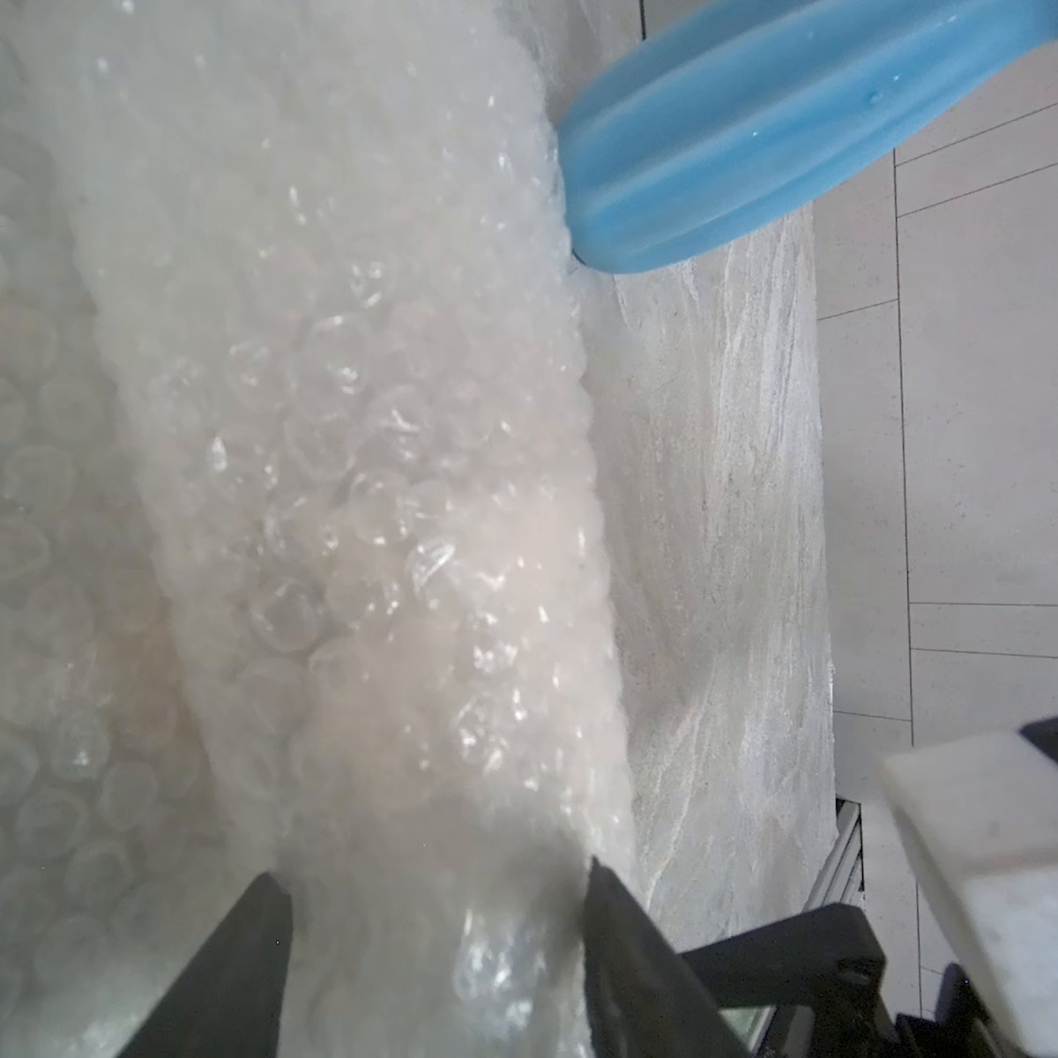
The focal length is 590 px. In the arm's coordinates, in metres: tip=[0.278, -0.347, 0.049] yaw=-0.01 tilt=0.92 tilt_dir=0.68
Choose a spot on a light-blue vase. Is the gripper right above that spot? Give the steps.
Light-blue vase: at (756, 137)
Going straight down, the gripper lands at: (442, 876)
Gap right in the picture ≈ 0.091 m
Gap up in the picture ≈ 0.151 m
Picture right, in the arm's axes = (cos(yaw), sin(yaw)) = (cos(-0.01), sin(-0.01)) = (1.000, -0.010)
Picture up, in the arm's axes = (-sin(yaw), cos(yaw)) = (0.010, 1.000)
Move = gap right · picture right + gap up · picture up = 0.091 · (1.000, -0.010) + 0.151 · (0.010, 1.000) = (0.093, 0.150) m
Target = tip + move = (0.278, -0.347) + (0.093, 0.150) = (0.371, -0.197) m
Length of the move = √(0.093² + 0.150²) = 0.176 m
Lined up (within 0.02 m)? 0.176 ≥ 0.02, so no
